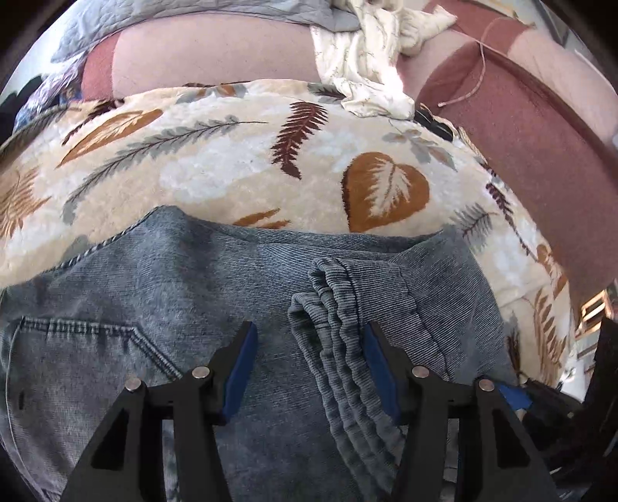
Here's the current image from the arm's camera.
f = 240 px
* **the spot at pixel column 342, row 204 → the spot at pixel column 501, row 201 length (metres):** 0.386
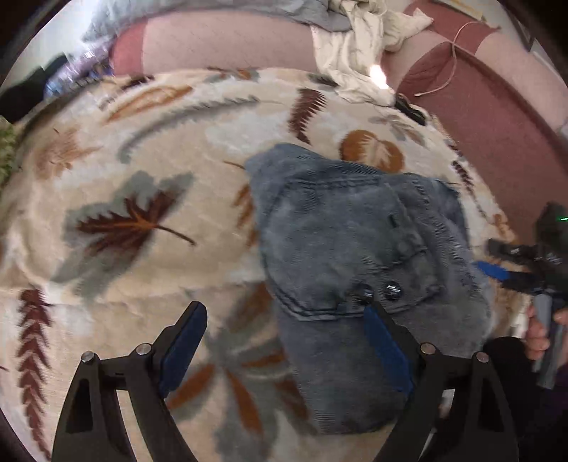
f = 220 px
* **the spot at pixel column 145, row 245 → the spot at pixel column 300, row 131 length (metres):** 0.248
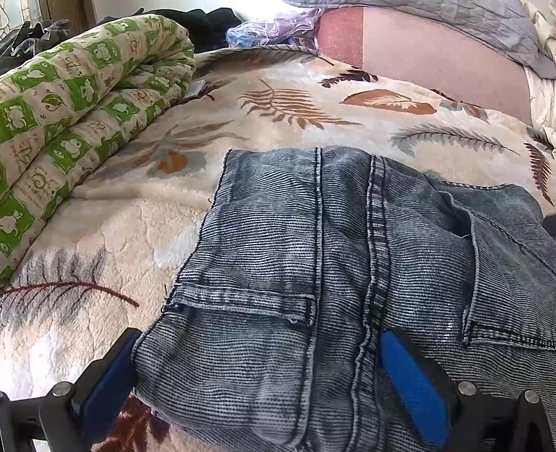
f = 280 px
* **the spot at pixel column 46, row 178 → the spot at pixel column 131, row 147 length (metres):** 0.113
